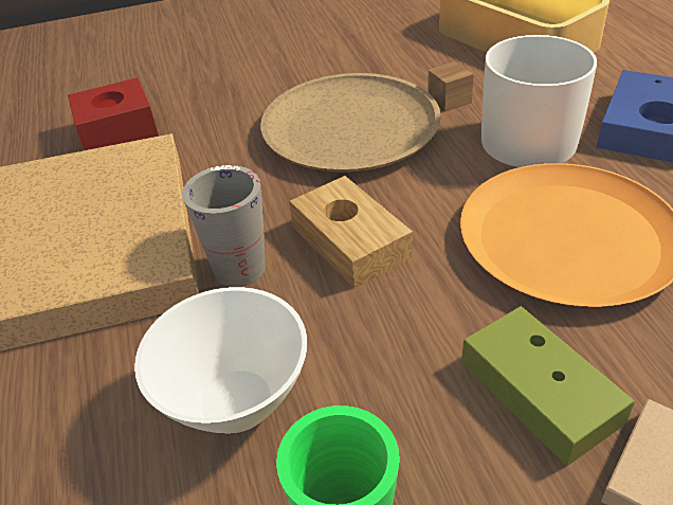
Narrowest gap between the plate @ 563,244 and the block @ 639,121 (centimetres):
4
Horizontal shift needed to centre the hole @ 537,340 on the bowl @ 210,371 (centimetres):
16
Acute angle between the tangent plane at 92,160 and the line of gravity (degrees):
90
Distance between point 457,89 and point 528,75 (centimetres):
6
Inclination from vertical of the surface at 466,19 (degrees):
0
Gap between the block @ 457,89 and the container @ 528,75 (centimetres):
3
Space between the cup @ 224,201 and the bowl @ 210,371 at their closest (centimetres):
4
